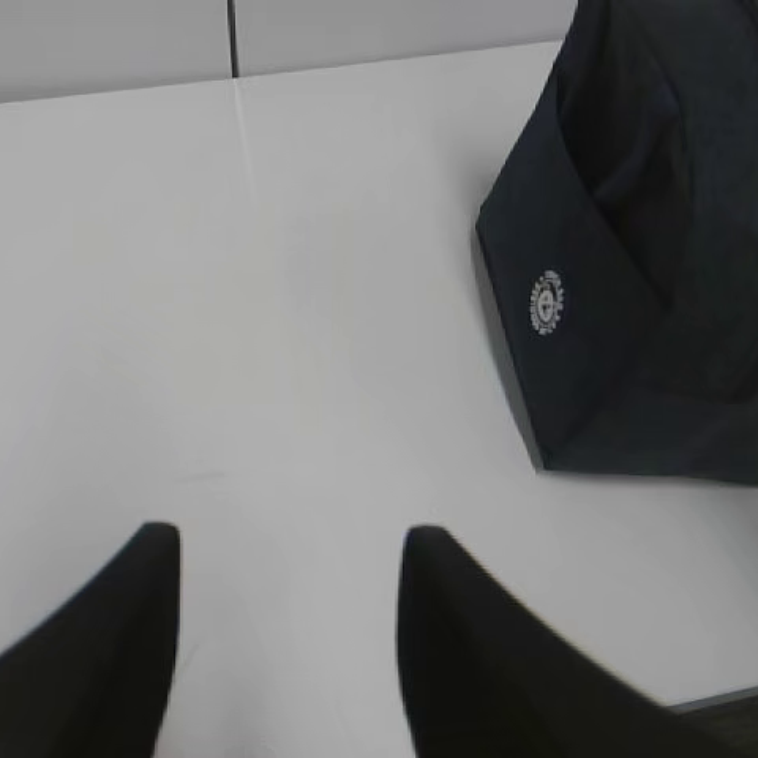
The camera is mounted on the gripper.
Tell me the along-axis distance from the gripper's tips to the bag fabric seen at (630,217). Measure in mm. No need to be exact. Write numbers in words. Two hundred fifty-eight millimetres
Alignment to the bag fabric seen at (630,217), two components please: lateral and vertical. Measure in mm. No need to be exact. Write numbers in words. Right: one hundred fifty-nine millimetres, up: six millimetres
